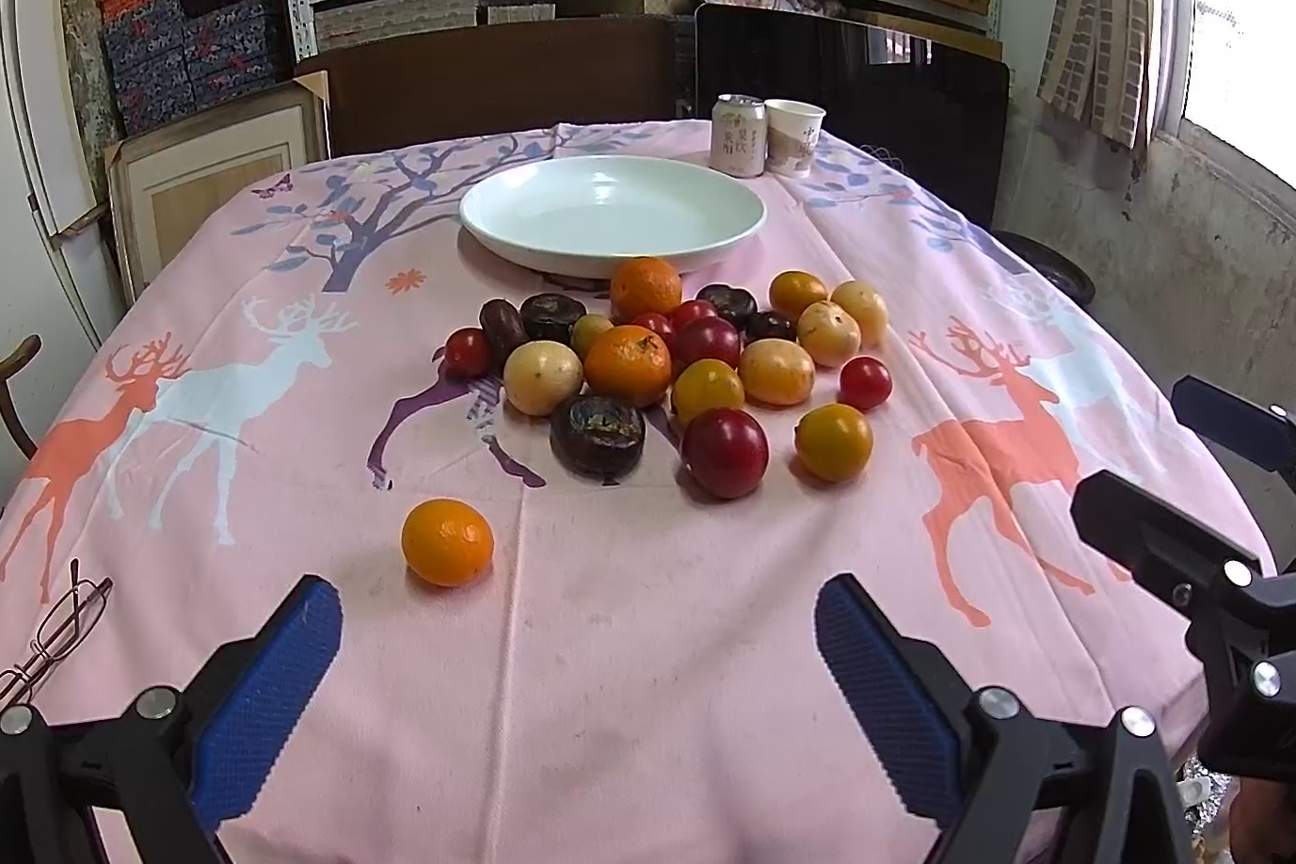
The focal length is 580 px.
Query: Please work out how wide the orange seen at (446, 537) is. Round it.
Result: about 0.04 meters
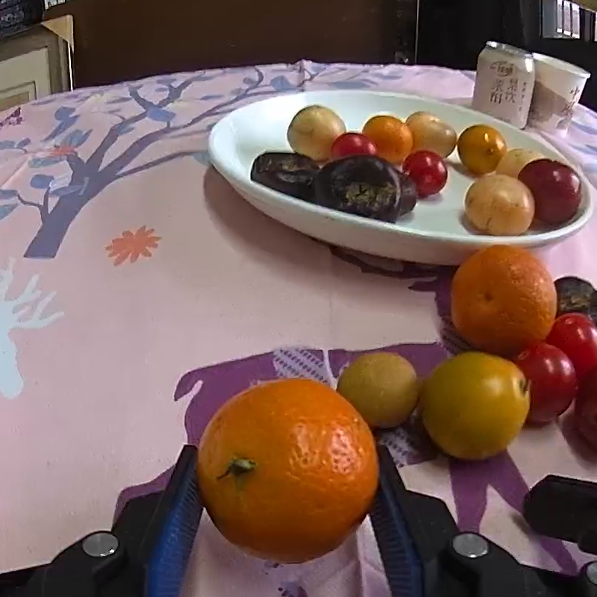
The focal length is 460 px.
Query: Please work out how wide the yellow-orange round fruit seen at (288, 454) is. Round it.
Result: about 0.04 meters
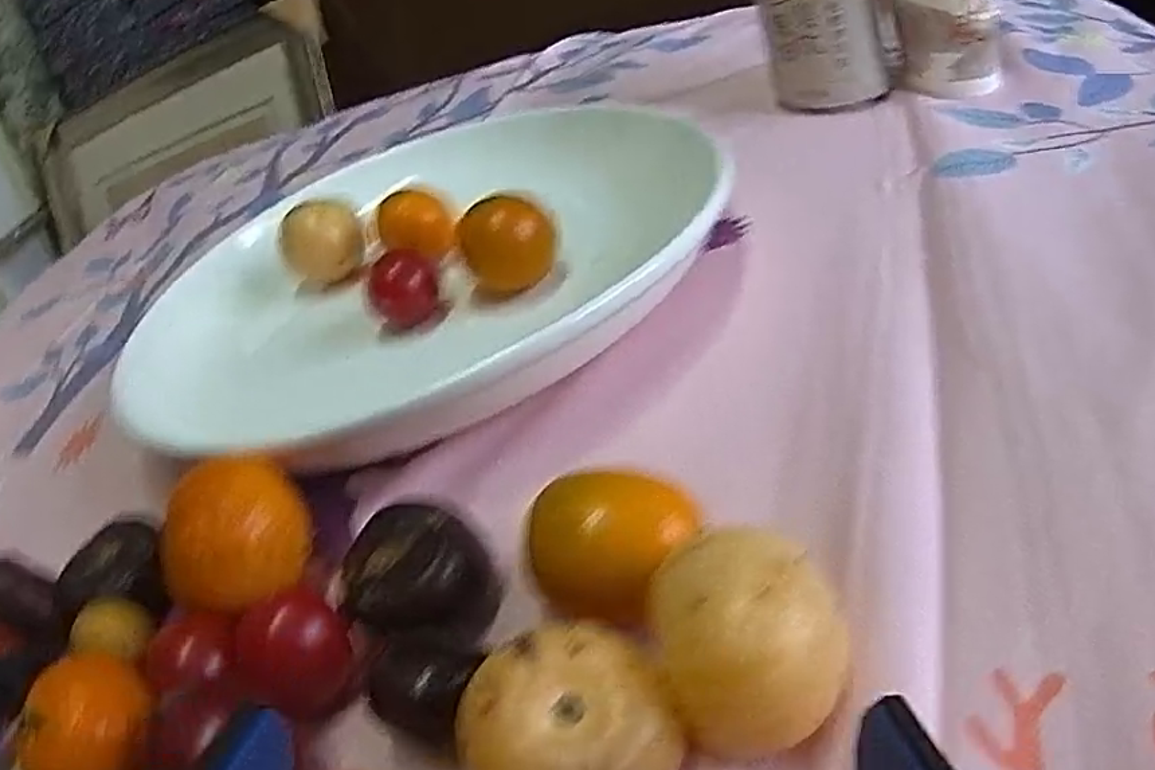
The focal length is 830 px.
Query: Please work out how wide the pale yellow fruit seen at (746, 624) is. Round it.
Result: about 0.03 meters
